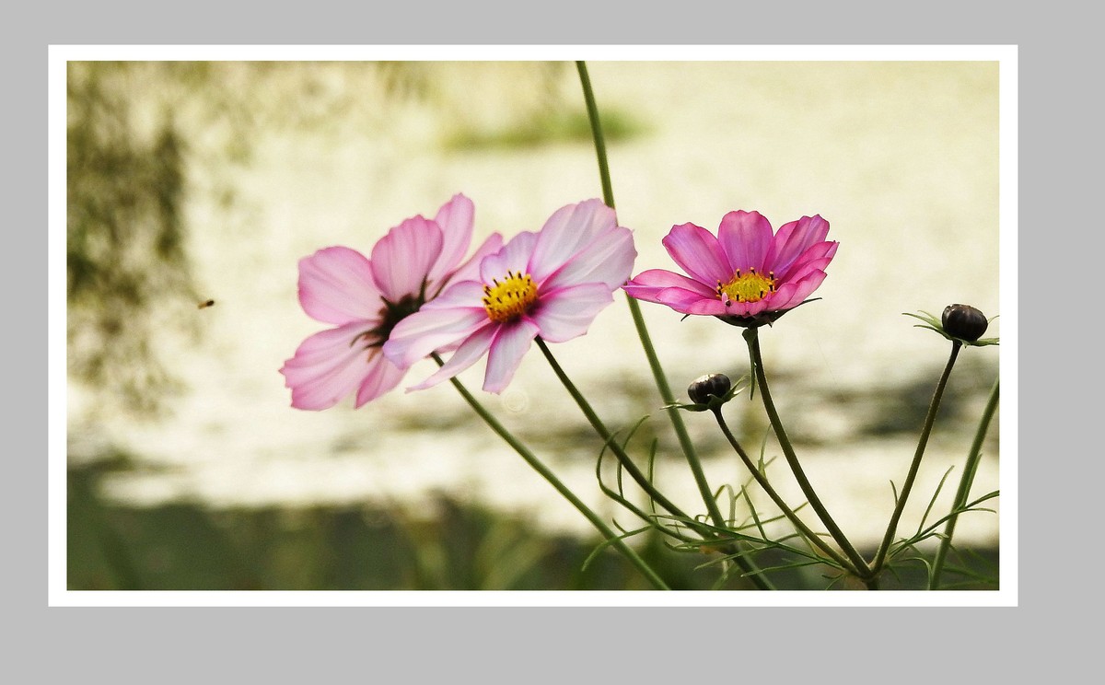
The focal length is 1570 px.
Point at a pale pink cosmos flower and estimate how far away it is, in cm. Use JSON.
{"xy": [523, 297], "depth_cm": 42.3}
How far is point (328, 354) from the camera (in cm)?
43.5
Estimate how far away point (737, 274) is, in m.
0.417
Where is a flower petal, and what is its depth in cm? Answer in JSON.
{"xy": [437, 324], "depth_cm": 42.2}
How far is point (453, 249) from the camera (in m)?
0.439
